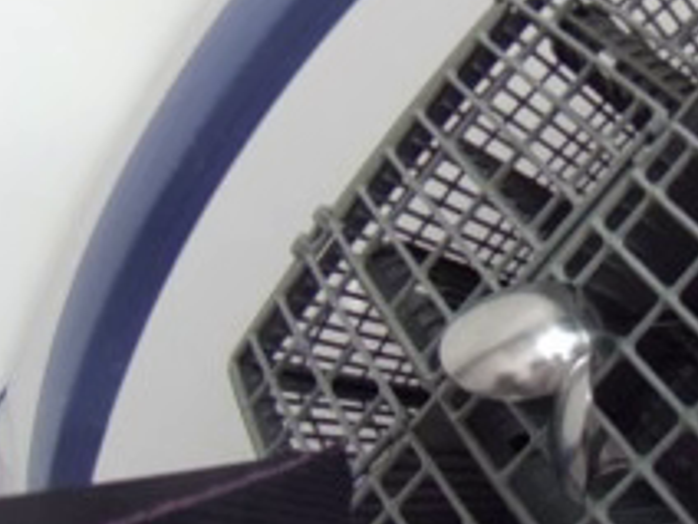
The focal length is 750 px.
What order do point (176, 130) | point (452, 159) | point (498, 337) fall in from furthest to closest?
point (452, 159), point (498, 337), point (176, 130)

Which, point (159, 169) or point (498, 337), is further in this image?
point (498, 337)

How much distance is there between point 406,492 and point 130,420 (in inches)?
16.50

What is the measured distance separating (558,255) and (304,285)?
94 millimetres

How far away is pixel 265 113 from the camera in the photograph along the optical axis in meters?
0.102

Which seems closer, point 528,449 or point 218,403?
point 528,449

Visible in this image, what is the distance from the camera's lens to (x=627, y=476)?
0.450ft

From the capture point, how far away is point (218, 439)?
18.06 inches

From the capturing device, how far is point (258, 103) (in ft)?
0.330

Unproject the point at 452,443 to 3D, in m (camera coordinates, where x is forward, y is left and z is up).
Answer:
(0.177, -0.024, -0.044)

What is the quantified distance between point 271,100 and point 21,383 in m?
0.765

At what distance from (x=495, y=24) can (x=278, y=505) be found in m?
0.155

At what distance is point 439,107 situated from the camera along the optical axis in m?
0.212

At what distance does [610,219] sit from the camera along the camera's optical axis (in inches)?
6.21

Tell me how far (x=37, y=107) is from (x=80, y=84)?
4.6 cm

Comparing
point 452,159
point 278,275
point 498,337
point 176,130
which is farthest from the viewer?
point 278,275

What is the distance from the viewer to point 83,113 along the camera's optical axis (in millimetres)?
674

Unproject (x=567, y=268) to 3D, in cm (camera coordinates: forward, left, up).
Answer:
(16.1, -4.9, -0.1)

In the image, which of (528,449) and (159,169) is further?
(528,449)

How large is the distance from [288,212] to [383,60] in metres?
0.107

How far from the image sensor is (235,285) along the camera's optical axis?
1.579 feet

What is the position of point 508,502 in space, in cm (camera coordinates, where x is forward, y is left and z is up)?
(16.1, -3.5, -5.5)

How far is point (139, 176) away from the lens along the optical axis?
109 millimetres
